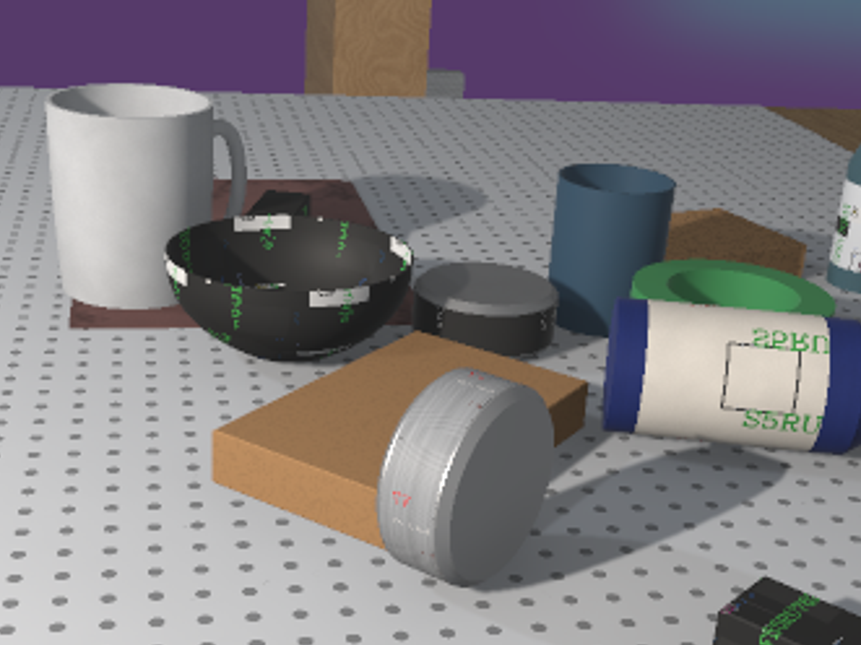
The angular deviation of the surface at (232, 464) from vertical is 0 deg.
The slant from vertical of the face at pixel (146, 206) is 2 deg.
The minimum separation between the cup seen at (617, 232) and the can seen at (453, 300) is 1.6 centimetres.
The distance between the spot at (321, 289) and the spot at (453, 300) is 9.8 centimetres.
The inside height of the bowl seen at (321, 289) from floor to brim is 5.4 centimetres.
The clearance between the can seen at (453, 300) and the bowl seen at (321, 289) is 0.9 centimetres.
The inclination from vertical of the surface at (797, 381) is 23 deg.
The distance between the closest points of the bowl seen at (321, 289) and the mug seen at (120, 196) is 1.7 centimetres.
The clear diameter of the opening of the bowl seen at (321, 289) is 13.6 centimetres.
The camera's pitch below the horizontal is 21 deg.
